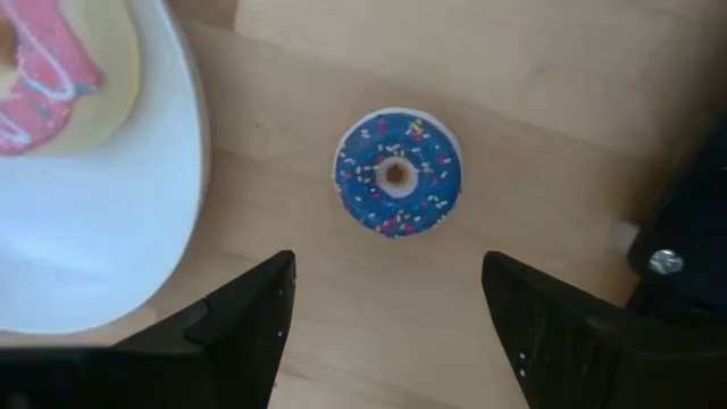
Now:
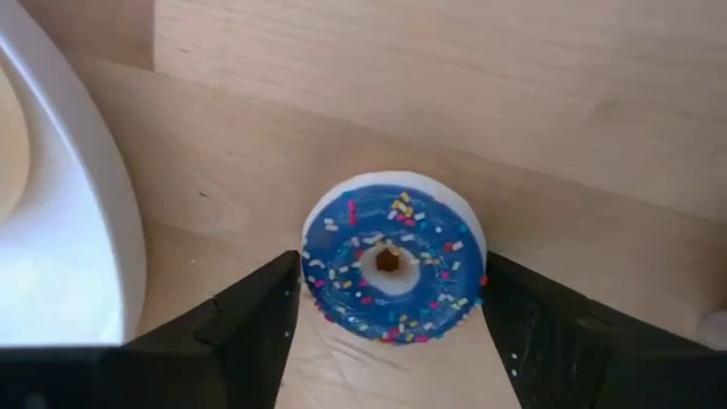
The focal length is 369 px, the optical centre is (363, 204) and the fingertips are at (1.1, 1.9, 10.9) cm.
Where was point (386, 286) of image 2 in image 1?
[391, 191]
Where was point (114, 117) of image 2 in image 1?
[204, 68]
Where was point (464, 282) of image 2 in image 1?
[447, 187]
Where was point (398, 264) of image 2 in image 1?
[402, 175]
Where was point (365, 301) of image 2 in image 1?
[375, 196]
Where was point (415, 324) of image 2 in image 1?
[408, 216]
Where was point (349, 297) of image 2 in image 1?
[365, 191]
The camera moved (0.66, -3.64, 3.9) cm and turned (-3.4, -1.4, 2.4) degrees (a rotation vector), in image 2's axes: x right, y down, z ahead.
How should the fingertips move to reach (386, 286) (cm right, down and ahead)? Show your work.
In image 1: (391, 191)
Lens distortion: small
Corrected for the turn = (391, 191) rotated by (3.4, 1.4, -2.4) degrees = (399, 168)
Parallax in y = 168 − 286 = -118 px
Pixels from centre = 168 − 204 = -36 px
Depth = (focal length × move down − pixels from centre × move ahead) / parallax = (369 × (-3.64) − (-36) × 3.9) / (-118) = (-1343.16 − (-140.4)) / (-118) = -1202.76 / (-118) = 10.2 cm
Right of the camera = (x − centre x) × depth / focal length = (386 − 363) × 10.2 / 369 = 0.6 cm
Down from the camera = (y − centre y) × depth / focal length = (286 − 204) × 10.2 / 369 = 2.3 cm
From the fingertips = (right, down, depth) − fingertips = (0.6, 2.3, 10.2) − (1.1, 1.9, 10.9) = (-0.5, 0.4, -0.7) cm
Between the fingers? yes
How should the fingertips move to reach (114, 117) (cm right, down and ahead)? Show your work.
In image 1: (204, 68)
Lens distortion: small
Corrected for the turn = (204, 68) rotated by (3.4, 1.4, -2.4) degrees = (205, 51)
Parallax in x = 205 − 114 = 91 px
Pixels from centre = 205 − 363 = -158 px
Depth = (focal length × move right − pixels from centre × move ahead) / parallax = (369 × 0.66 − (-158) × 3.9) / 91 = (243.54 − (-616.2)) / 91 = 859.74 / 91 = 9.4 cm
Right of the camera = (x − centre x) × depth / focal length = (114 − 363) × 9.4 / 369 = -6.3 cm
Down from the camera = (y − centre y) × depth / focal length = (117 − 204) × 9.4 / 369 = -2.2 cm
From the fingertips = (right, down, depth) − fingertips = (-6.3, -2.2, 9.4) − (1.1, 1.9, 10.9) = (-7.4, -4.1, -1.5) cm
Between the fingers? no
